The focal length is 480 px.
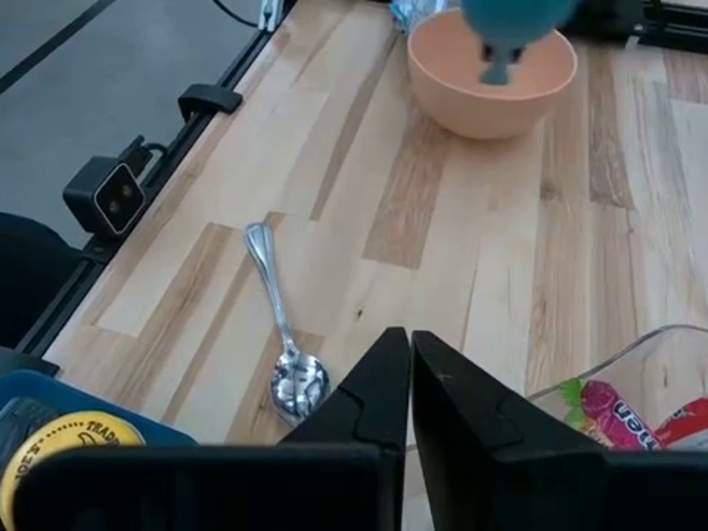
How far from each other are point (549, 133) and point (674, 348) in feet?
1.008

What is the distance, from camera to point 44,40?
2.126 meters

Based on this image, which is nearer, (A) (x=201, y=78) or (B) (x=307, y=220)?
(B) (x=307, y=220)

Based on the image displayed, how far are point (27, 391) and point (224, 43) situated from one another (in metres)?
2.195

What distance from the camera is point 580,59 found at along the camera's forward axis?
0.549 meters

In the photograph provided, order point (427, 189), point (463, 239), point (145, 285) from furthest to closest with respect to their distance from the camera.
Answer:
point (427, 189) > point (463, 239) > point (145, 285)

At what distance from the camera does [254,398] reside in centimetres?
31.0

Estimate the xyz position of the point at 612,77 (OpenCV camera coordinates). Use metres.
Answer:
(0.292, -0.212, 0.528)

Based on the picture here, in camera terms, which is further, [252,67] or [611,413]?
[252,67]

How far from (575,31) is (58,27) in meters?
2.423

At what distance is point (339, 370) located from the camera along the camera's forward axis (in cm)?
32.3

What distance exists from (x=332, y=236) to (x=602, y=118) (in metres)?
0.317

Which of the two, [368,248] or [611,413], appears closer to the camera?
[611,413]

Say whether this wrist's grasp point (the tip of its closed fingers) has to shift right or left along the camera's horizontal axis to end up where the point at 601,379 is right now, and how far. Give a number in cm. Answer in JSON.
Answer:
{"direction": "right", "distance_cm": 10.4}

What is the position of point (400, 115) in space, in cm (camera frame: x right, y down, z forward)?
(4.7, -15.1, 48.3)

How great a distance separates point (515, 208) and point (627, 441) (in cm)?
25.5

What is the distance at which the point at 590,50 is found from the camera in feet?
1.837

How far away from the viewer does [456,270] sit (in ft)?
1.220

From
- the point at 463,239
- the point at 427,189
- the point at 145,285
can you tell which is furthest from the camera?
the point at 427,189

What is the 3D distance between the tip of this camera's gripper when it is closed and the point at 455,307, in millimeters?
251

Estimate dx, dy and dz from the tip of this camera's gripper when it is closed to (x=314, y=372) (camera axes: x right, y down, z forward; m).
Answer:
(-0.038, 0.049, 0.197)

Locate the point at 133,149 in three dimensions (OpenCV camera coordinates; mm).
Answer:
(-177, -93, 386)

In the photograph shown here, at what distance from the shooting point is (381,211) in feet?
1.333

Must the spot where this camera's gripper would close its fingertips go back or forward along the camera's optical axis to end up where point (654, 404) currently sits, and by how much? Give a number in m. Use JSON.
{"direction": "forward", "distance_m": 0.117}

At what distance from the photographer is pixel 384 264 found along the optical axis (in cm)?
37.4

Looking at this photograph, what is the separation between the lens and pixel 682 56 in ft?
1.824

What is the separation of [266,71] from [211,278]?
0.273 m
